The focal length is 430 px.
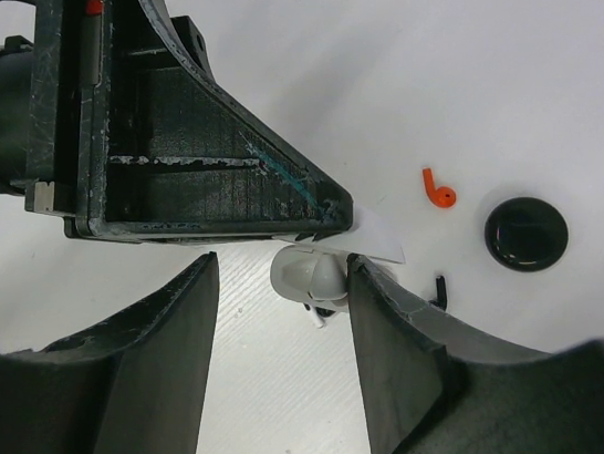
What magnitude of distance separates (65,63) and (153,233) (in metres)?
0.06

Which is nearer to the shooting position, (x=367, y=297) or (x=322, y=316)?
(x=367, y=297)

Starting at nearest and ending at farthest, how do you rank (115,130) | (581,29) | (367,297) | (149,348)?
(149,348), (367,297), (115,130), (581,29)

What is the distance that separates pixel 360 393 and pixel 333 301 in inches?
6.61

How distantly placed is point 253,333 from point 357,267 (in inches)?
8.37

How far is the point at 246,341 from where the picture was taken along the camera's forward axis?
1.068ft

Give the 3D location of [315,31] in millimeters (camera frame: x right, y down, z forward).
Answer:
(11, -158, 343)

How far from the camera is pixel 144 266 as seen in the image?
1.150 feet

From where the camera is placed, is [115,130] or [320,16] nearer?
[115,130]

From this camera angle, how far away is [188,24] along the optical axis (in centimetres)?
18.2

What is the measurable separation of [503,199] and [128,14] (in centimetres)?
25.9

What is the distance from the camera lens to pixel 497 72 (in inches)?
12.24

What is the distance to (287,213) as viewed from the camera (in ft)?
0.45

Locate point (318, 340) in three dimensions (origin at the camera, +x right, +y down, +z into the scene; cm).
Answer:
(1.1, 8.2, 31.5)

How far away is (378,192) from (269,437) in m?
0.20

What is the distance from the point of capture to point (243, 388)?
322mm

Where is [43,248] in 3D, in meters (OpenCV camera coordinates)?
(-0.229, 0.019, 0.373)

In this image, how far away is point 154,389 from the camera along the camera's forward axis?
0.07 metres

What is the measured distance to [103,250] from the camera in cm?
36.0

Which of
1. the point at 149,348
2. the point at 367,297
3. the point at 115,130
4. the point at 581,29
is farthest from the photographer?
the point at 581,29

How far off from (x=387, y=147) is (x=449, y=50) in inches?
3.41

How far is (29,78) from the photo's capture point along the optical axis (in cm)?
14.7

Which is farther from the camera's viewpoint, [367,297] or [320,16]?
[320,16]
